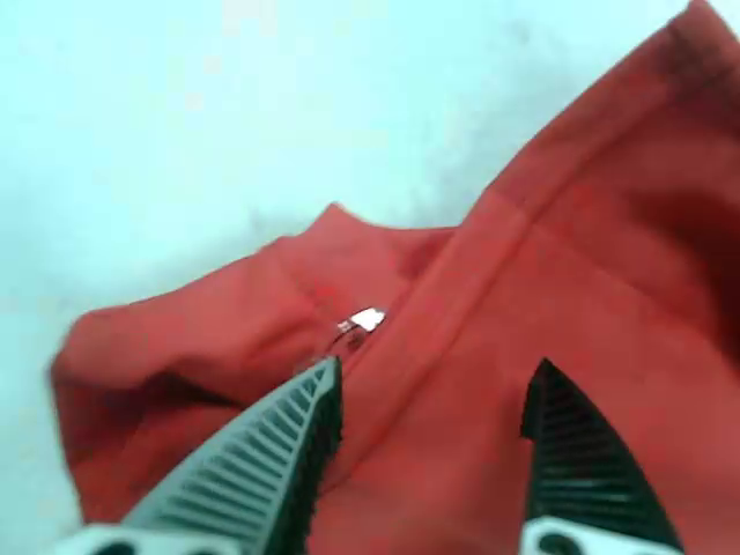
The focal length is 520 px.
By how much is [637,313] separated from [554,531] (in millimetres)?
96

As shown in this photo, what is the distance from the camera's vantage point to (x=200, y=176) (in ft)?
0.54

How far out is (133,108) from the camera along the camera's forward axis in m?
0.16

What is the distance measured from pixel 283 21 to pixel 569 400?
5.25 inches

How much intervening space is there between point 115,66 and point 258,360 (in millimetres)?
103

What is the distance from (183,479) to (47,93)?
5.46 inches

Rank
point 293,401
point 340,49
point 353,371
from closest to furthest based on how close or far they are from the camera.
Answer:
1. point 293,401
2. point 353,371
3. point 340,49

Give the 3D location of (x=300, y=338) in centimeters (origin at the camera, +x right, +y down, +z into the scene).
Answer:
(-2.0, 1.7, 14.5)

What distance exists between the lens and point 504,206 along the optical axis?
142 millimetres

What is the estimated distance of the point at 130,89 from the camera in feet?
0.54

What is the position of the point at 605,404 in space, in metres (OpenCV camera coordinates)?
(0.066, 0.036, 0.148)

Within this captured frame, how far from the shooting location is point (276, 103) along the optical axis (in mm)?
162

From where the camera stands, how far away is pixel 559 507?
82 mm

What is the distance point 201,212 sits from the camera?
0.547 feet

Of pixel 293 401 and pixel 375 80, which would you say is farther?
pixel 375 80

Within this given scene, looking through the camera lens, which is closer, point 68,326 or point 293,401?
point 293,401

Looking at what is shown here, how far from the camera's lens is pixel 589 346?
0.15 meters

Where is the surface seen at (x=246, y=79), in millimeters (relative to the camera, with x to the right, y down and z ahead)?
(-38, -61, 161)

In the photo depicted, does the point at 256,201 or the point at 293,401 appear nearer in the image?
the point at 293,401

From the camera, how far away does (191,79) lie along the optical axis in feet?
0.53

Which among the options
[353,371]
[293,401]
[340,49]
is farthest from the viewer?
[340,49]

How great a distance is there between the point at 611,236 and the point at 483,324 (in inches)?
1.69

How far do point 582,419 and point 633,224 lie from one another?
6.7 centimetres
